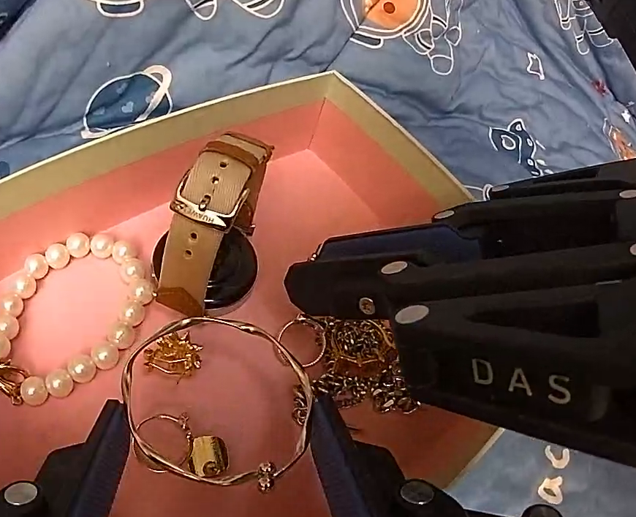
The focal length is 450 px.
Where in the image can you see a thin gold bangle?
[299, 376]

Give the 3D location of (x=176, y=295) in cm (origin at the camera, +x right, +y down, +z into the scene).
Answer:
(-4.7, 1.2, 14.5)

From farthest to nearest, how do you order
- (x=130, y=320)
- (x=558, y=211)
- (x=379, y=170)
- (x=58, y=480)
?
(x=379, y=170) → (x=130, y=320) → (x=558, y=211) → (x=58, y=480)

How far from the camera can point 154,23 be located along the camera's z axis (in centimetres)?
18.0

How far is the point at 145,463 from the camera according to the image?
0.411ft

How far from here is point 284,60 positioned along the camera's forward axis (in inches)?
8.96

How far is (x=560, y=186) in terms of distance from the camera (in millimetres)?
126

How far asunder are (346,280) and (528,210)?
5.9 centimetres

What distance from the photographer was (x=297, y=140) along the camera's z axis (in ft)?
0.711

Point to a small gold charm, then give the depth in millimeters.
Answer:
[176,354], 142 millimeters

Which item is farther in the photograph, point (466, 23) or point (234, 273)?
point (466, 23)

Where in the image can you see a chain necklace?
(358, 376)

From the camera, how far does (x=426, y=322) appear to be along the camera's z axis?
82 millimetres

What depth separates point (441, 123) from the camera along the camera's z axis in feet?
0.908

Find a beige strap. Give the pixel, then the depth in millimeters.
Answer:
[207,209], 125 millimeters

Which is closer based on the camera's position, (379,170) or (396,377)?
(396,377)

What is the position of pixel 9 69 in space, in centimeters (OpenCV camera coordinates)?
(-13.5, -9.2, 15.7)

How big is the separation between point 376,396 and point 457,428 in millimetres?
34

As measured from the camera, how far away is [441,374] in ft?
0.253

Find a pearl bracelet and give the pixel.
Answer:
(70, 327)

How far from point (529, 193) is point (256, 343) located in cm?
11.0

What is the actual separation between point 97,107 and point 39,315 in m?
0.112

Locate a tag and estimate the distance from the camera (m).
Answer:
(205,450), 0.132 m
